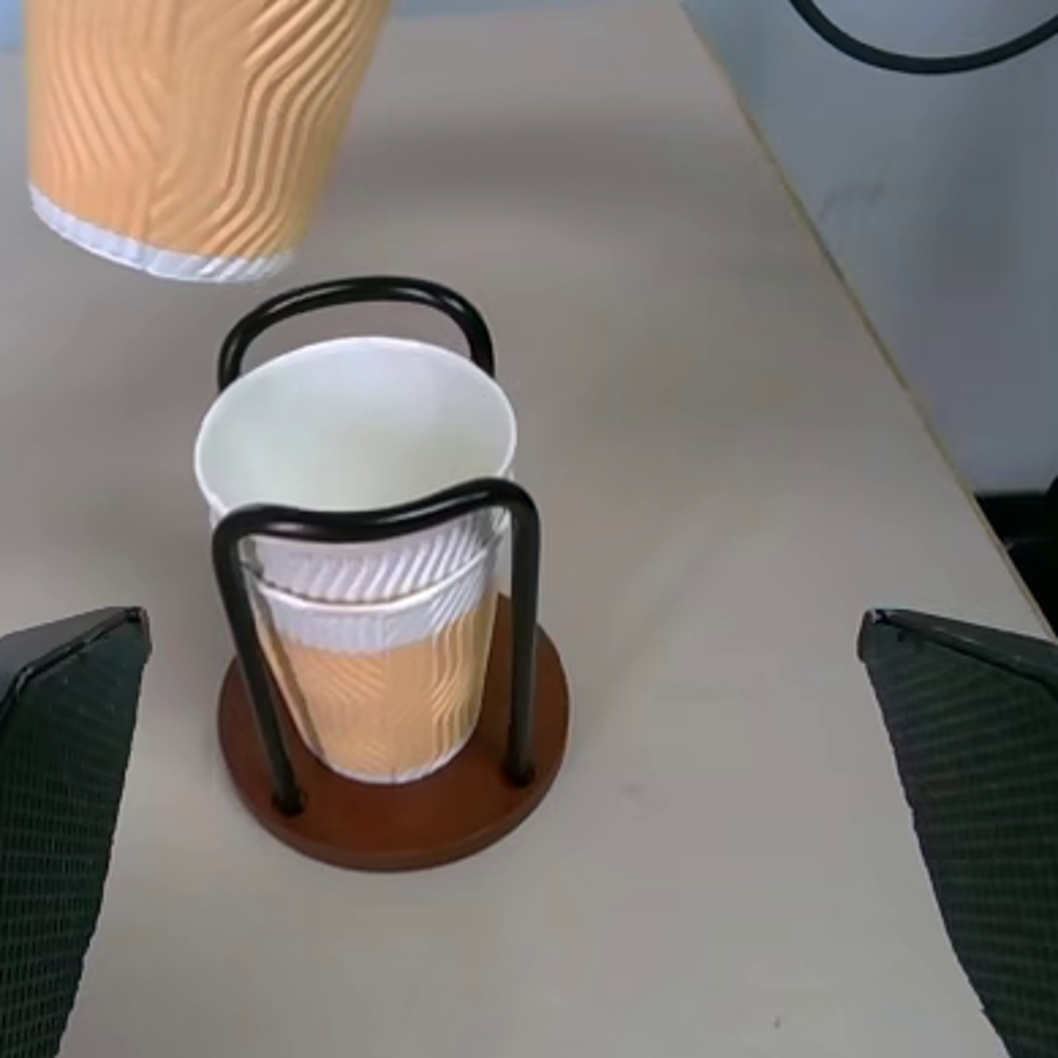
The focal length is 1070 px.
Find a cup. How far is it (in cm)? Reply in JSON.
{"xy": [202, 36], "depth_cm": 17.6}
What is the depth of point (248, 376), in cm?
25.4
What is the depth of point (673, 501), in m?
0.371
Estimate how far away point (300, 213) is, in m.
0.211
